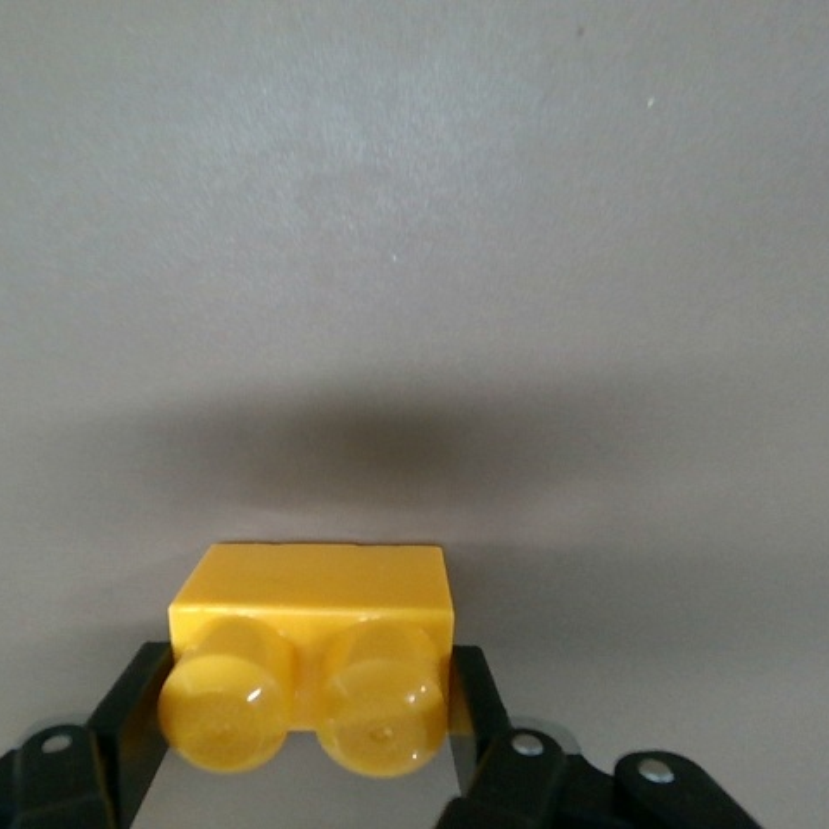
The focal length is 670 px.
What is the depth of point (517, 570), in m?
0.182
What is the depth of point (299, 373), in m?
0.174
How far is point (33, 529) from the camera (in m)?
0.184
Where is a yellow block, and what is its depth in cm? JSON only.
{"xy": [323, 639], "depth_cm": 14.6}
